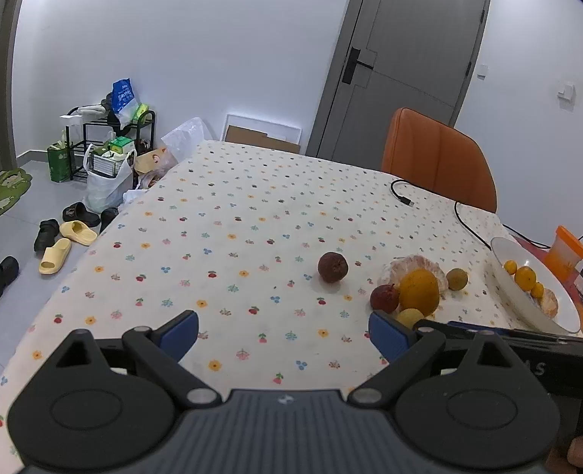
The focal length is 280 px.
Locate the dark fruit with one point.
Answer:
(332,267)

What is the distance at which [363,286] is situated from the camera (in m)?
0.244

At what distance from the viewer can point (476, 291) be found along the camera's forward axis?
0.280m

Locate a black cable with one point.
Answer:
[405, 199]

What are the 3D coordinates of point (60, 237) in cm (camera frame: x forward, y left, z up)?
(109.1, 118.0, 1.2)

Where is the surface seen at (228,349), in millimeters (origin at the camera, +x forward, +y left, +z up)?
(162, 39, -69)

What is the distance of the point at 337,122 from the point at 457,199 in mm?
1043

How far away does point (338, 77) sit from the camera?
141.1cm

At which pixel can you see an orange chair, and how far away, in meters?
[436, 160], 0.673 meters

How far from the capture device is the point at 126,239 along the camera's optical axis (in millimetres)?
215

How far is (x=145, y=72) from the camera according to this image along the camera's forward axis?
1.350 metres

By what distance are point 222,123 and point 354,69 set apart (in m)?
0.836

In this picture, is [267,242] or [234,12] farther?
[234,12]

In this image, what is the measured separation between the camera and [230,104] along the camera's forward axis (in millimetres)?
1506

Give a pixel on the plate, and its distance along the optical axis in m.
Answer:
(515,289), 0.251 m

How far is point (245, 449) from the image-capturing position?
0.136 feet

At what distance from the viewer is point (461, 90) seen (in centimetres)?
137.8

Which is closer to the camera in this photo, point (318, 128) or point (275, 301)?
point (275, 301)

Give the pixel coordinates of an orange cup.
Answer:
(566, 251)

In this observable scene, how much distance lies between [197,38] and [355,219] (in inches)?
62.20

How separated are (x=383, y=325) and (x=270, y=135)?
1.607 m

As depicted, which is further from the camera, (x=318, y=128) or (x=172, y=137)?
(x=318, y=128)
